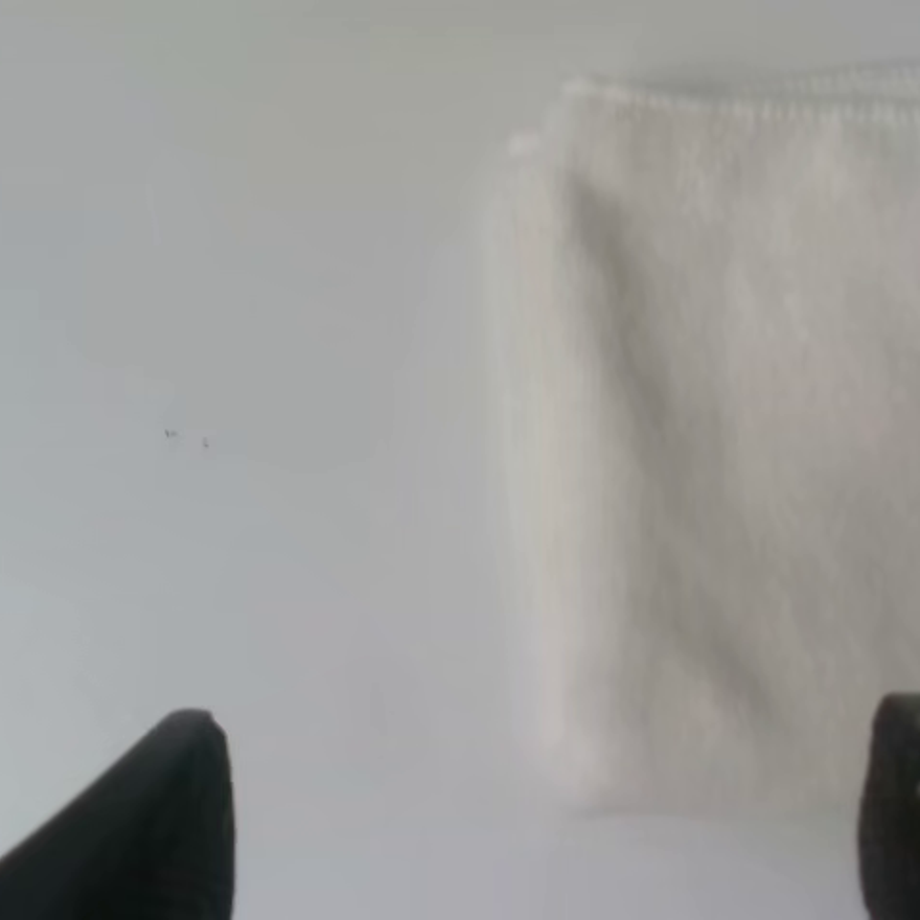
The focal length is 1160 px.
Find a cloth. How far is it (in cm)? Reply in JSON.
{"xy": [802, 321], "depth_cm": 29.4}
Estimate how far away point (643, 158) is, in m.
0.300
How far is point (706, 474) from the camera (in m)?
0.285
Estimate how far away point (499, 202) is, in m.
0.308
